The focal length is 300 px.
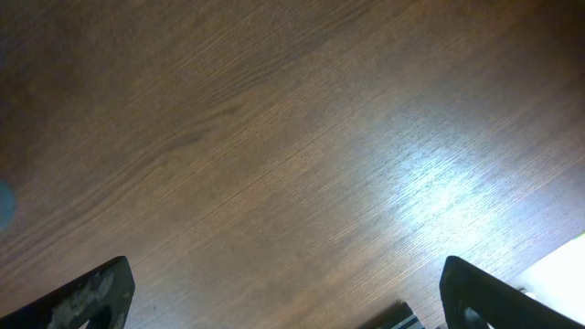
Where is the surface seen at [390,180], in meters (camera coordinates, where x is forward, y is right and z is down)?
(0.343, 0.117, 0.020)

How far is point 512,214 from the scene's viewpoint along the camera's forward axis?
36.3 centimetres

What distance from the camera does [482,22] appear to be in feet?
1.029

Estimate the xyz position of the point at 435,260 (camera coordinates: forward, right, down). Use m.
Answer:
(0.369, 0.183, 0.122)

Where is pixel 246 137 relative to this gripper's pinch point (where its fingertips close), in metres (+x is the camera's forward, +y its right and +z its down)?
(0.227, -0.047, -0.063)

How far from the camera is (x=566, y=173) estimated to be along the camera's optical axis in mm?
357

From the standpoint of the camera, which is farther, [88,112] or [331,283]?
[331,283]

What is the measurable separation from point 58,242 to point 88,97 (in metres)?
0.169

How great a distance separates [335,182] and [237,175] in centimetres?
11.0

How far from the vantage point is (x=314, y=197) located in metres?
0.341

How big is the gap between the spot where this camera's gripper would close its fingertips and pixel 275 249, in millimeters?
266

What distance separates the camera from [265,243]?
1.144ft

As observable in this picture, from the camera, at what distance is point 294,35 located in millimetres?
303

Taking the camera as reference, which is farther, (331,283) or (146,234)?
(331,283)

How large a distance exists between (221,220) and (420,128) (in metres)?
0.248

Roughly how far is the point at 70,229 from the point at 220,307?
19.3 centimetres

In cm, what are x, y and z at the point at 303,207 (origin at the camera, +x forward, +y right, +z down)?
(34.3, 1.5, 5.1)

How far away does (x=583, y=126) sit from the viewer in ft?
1.133

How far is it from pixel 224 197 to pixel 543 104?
14.94 inches

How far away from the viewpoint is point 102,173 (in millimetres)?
318

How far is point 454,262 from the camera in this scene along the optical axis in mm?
88

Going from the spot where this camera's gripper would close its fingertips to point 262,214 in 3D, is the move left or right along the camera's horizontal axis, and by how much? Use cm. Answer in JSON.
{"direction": "left", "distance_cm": 3.1}

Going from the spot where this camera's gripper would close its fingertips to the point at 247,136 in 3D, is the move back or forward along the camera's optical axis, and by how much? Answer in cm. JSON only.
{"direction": "forward", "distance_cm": 22.6}

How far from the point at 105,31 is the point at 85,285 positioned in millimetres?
300
